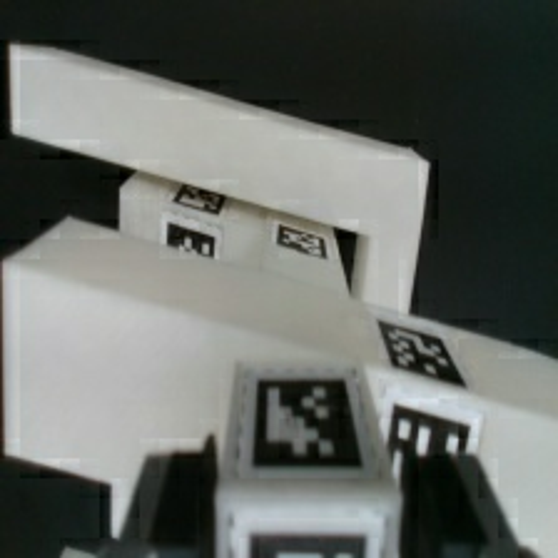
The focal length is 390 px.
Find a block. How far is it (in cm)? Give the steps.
Pixel: (374, 190)
Opposite edges: (11, 117), (420, 235)
Apparent span = sqrt((420 - 11)^2 + (235 - 117)^2) = 426 px
True span: about 17.4 cm
Distance from the camera = focal length * true span / apparent span = 390 * 17.4 / 426 = 15.9 cm
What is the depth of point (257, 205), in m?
0.176
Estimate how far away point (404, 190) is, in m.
0.163
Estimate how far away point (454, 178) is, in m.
0.188
